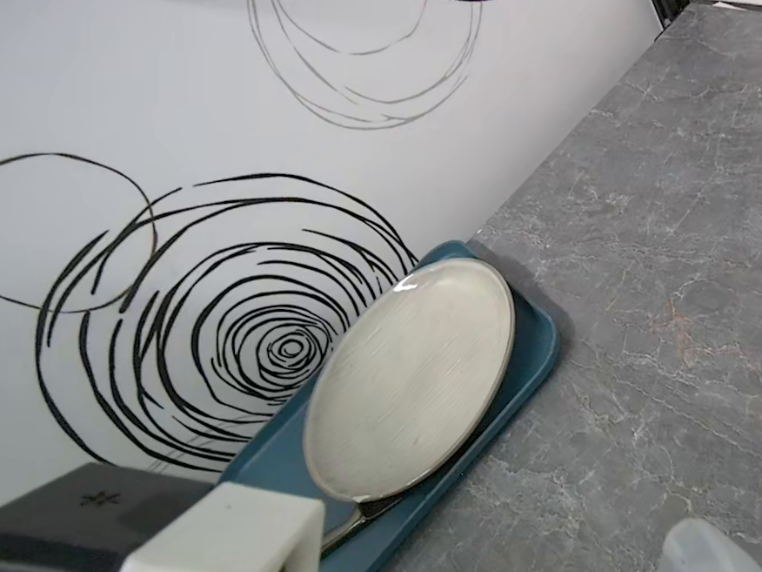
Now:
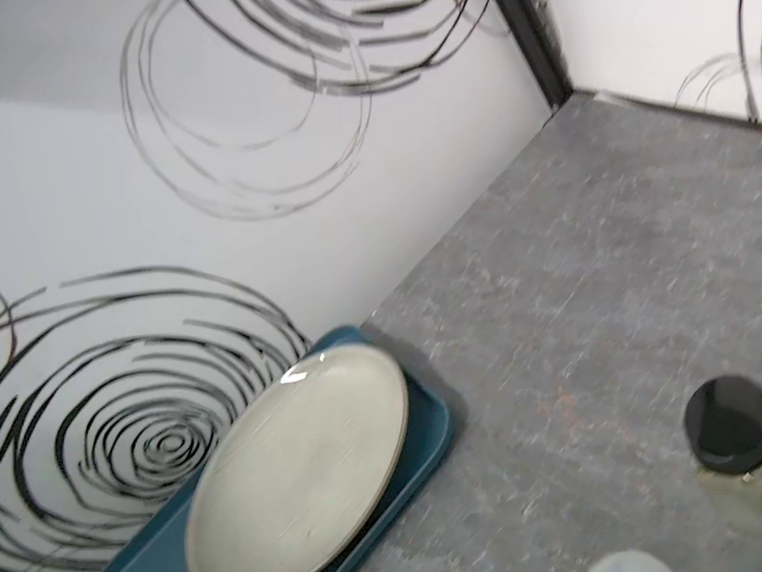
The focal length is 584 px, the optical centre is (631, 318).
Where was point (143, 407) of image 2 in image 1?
[267, 311]
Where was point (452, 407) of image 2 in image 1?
[559, 324]
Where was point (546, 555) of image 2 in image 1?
[658, 480]
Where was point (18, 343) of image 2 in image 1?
[159, 240]
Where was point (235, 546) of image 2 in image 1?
[348, 447]
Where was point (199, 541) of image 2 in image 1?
[316, 439]
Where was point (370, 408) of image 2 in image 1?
[477, 322]
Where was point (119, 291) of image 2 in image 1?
[245, 195]
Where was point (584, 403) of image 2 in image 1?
[701, 326]
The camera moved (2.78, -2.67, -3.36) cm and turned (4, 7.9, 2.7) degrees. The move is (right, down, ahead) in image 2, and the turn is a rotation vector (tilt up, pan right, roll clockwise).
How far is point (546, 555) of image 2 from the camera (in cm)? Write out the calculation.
Match in image 1: (658, 480)
Lens distortion: small, but non-square pixels can throw off triangulation
Depth by eye ≈ 37.5 cm
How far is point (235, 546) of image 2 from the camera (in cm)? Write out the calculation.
Match in image 1: (348, 447)
Lens distortion: small, but non-square pixels can throw off triangulation
Depth by eye ≈ 45.0 cm
